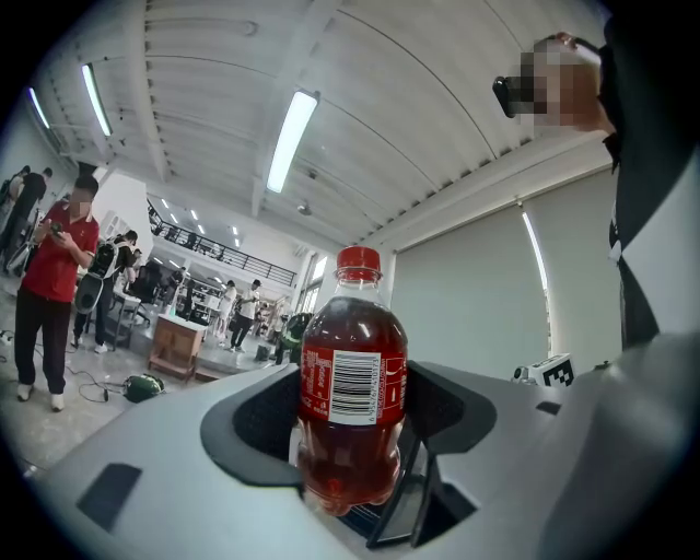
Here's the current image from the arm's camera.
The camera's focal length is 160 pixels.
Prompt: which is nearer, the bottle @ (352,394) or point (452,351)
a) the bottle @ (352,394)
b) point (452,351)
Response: a

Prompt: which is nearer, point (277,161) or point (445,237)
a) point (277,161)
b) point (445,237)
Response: a

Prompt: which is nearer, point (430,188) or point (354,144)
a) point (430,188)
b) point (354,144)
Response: b

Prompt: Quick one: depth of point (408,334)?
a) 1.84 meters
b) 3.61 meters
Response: a

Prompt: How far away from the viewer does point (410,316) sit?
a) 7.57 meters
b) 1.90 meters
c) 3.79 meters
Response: b

